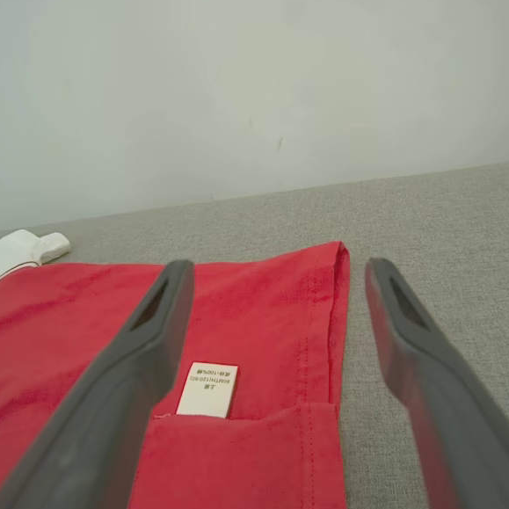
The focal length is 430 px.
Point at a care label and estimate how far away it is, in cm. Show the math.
Position in the image: (209, 386)
Opposite edges: (202, 414), (213, 364)
Size in pixels = √((213 - 202)² + (414 - 364)²) = 51 px
True size ≈ 2.6 cm
Depth = focal length × true size / size in pixels = 430 × 2.6 / 51 = 21.9 cm
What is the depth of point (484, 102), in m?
0.529
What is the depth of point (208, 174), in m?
0.616
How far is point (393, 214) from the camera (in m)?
0.358
